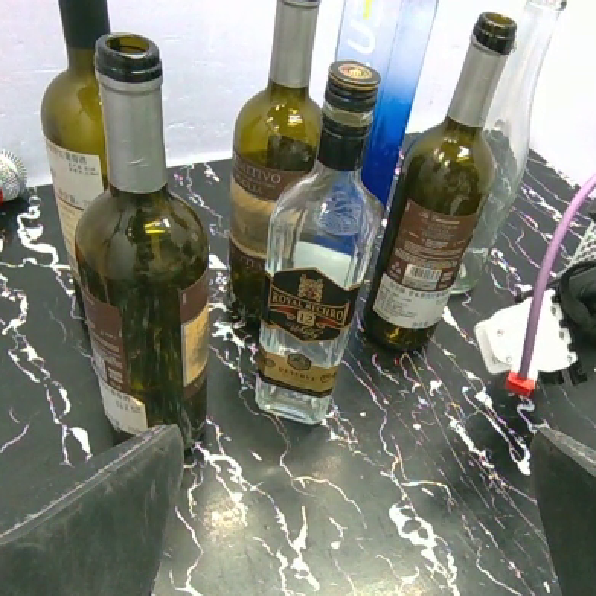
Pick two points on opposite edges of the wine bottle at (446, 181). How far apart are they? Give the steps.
Real size ≈ 6.9 cm
Edges: (403, 167), (487, 195)
Size in pixels = √((487 - 403)² + (195 - 167)²) = 89 px
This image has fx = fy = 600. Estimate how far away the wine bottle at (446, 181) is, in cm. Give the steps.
Distance = focal length × real size / size in pixels = 600 × 6.9 / 89 = 46.5 cm
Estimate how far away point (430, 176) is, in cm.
45.1
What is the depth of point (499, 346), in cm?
43.3
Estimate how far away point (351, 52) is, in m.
0.510
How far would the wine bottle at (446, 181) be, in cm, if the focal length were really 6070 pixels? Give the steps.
Distance = focal length × real size / size in pixels = 6070 × 6.9 / 89 = 470.6 cm
